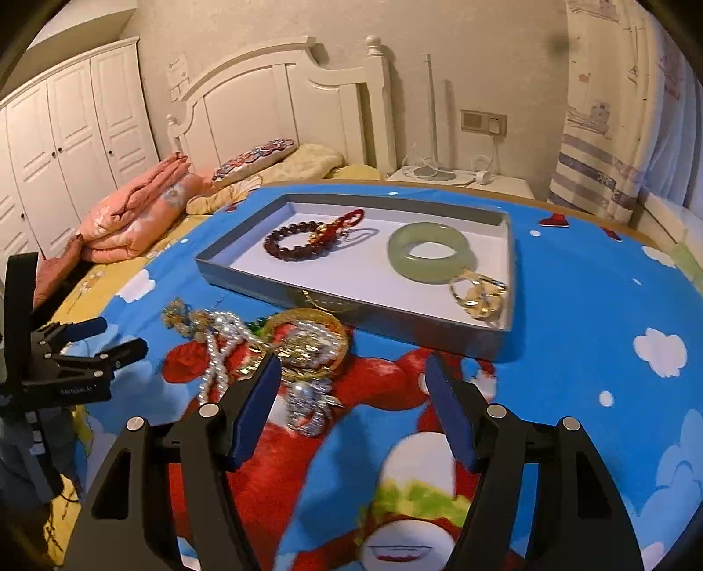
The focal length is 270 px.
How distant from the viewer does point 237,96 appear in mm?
1024

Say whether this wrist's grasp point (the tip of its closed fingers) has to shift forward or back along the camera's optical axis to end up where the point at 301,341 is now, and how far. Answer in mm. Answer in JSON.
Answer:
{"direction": "forward", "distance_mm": 48}

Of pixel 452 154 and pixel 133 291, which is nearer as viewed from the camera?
pixel 133 291

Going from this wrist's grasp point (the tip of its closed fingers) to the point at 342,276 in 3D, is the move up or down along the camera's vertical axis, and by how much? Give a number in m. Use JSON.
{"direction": "up", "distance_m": 0.049}

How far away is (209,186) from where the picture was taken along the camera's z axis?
113.4 cm

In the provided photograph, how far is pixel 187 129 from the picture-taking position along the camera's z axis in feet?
4.213

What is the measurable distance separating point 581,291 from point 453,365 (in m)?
0.158

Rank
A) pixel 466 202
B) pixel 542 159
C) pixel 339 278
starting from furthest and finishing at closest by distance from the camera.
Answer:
pixel 542 159
pixel 466 202
pixel 339 278

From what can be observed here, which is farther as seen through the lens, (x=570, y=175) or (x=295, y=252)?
(x=570, y=175)

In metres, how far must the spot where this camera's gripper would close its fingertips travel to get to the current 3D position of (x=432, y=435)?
0.061

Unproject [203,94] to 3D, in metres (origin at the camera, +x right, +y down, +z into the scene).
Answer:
(-0.857, -1.116, 1.065)

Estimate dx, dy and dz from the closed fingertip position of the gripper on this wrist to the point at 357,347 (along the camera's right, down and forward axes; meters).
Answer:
(0.002, 0.003, 0.055)

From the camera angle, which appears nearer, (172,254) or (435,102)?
(172,254)

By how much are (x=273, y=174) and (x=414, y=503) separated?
961 millimetres

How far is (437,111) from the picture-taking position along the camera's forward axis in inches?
32.19

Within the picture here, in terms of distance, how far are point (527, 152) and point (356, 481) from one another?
108.9 centimetres

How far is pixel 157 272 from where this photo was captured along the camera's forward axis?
12.07 inches

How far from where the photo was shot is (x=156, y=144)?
1.562 metres

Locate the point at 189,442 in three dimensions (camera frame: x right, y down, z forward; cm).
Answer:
(-4.6, 4.2, 5.6)

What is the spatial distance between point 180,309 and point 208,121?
1543mm

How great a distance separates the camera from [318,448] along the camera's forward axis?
0.436 ft

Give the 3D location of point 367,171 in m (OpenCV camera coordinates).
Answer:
(0.053, -0.449, 0.960)

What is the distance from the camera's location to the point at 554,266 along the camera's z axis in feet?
0.719

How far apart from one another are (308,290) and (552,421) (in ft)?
0.610

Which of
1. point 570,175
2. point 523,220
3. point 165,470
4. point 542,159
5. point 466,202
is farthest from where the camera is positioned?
point 542,159

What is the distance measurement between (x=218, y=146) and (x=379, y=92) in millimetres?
1024

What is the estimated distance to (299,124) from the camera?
3.391ft
